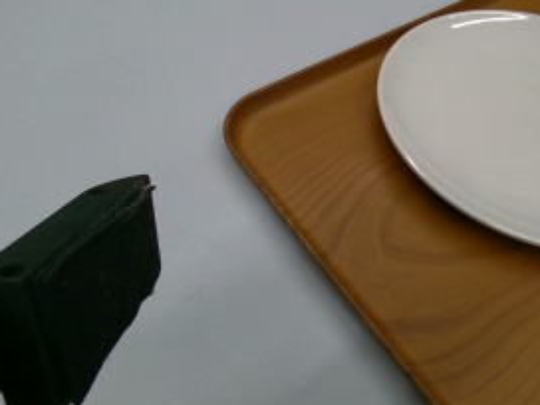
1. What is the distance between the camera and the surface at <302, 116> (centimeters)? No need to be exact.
approximately 27 centimeters
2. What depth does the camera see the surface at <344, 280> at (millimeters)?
approximately 208 millimeters
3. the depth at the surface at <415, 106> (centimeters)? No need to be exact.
approximately 26 centimeters
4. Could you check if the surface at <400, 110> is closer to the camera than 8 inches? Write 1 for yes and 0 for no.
0
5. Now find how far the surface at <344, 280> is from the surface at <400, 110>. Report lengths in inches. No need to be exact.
approximately 4 inches
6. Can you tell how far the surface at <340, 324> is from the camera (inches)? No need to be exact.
approximately 8 inches
